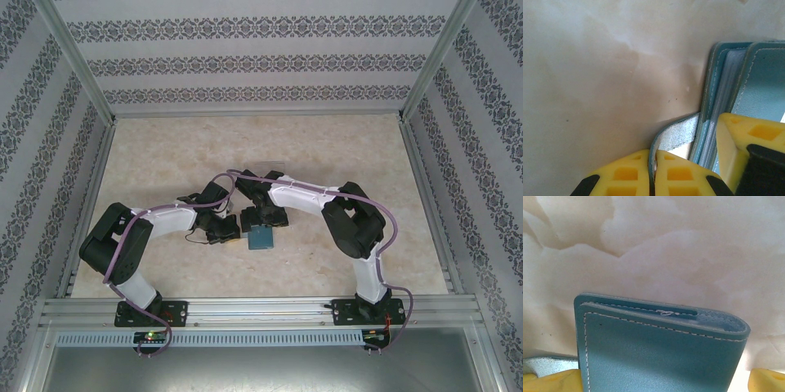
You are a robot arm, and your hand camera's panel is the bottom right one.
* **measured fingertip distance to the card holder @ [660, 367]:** 2.0 centimetres
